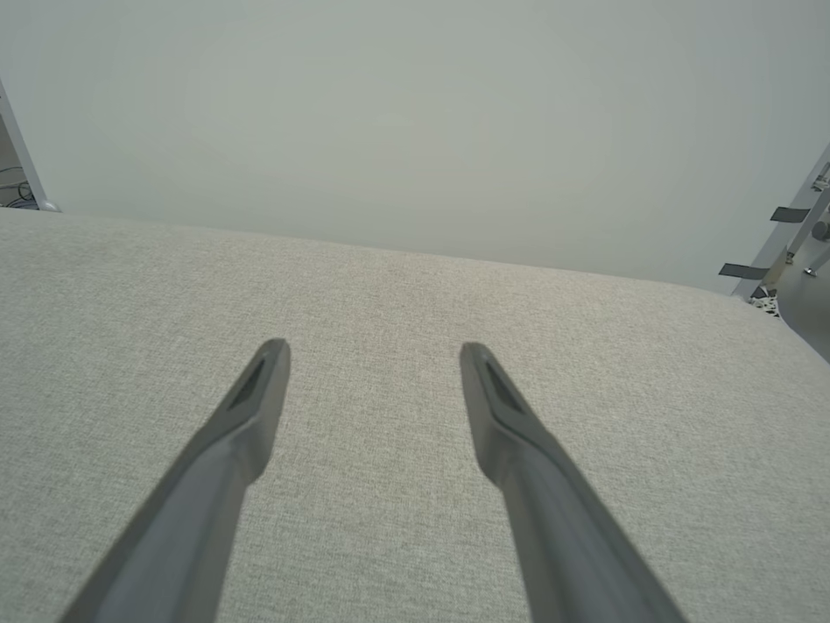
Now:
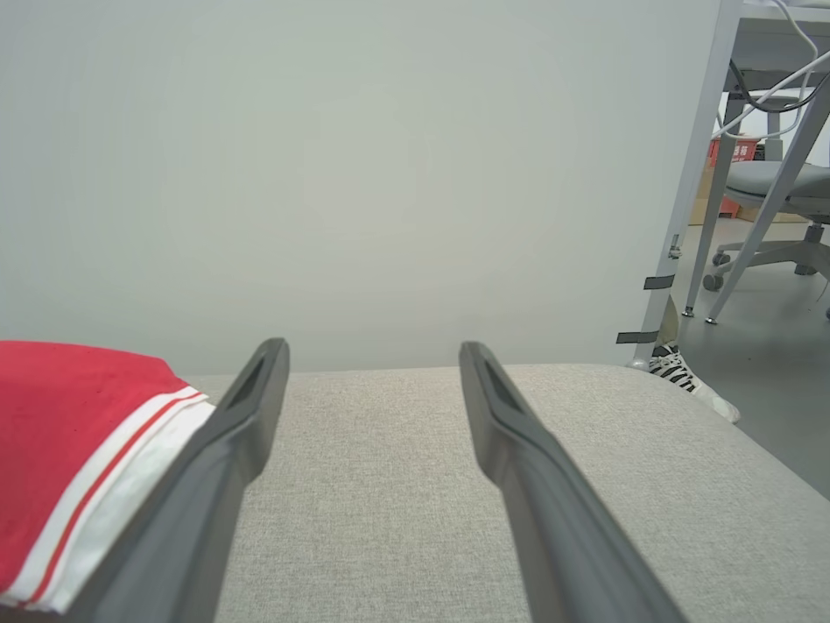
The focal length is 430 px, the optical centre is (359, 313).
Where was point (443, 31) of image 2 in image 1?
out of view
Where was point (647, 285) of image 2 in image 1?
[775, 215]
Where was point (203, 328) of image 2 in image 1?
[286, 193]
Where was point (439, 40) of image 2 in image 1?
out of view
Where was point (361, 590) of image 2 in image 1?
[459, 452]
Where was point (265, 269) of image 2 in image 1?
[359, 138]
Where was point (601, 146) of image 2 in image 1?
[779, 41]
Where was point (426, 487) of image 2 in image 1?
[523, 376]
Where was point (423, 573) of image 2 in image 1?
hidden
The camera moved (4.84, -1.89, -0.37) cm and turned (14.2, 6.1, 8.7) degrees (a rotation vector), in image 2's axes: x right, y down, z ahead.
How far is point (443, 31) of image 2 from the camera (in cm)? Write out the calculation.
Same point in image 1: out of view, so can't triangulate
Depth by eye ≈ 51.6 cm
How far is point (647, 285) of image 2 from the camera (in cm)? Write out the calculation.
Same point in image 1: (775, 215)
Lens distortion: too large to triangulate
Depth by eye ≈ 64.4 cm
